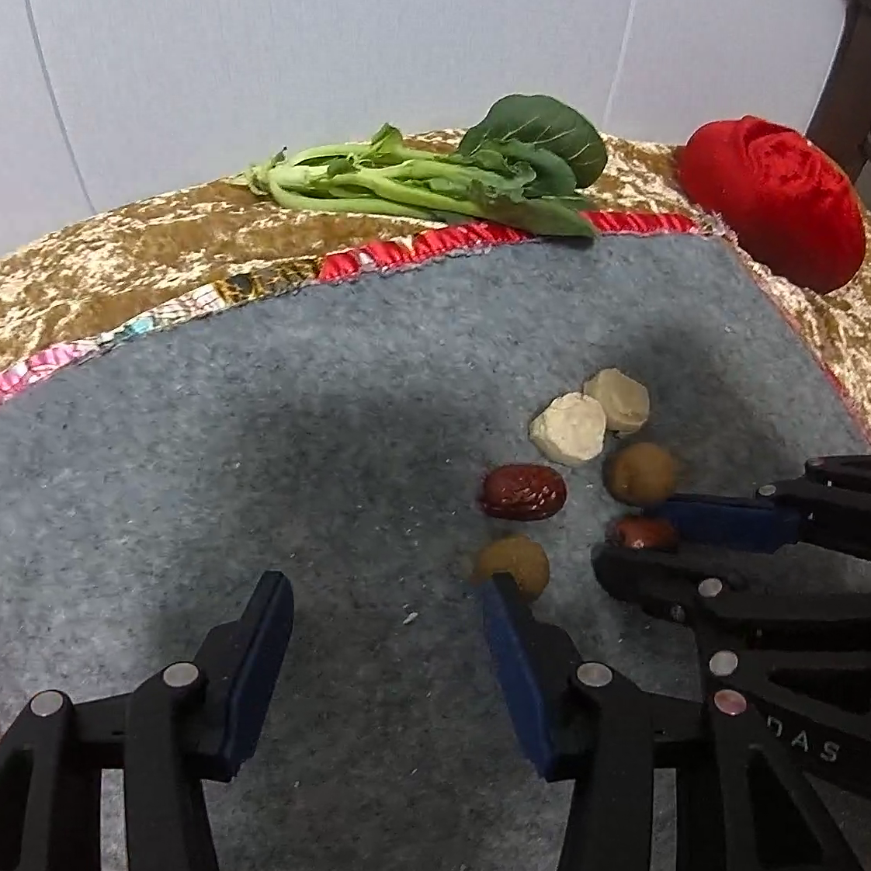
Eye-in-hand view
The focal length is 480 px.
### Tell me how wide the wrinkled dark brown date located at (520, 491) is. (in m) Return JSON.
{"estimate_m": 0.018}

### How far into the scene is the wrinkled dark brown date located at (520, 491), counting from the camera in m? Return JSON.
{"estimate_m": 0.143}

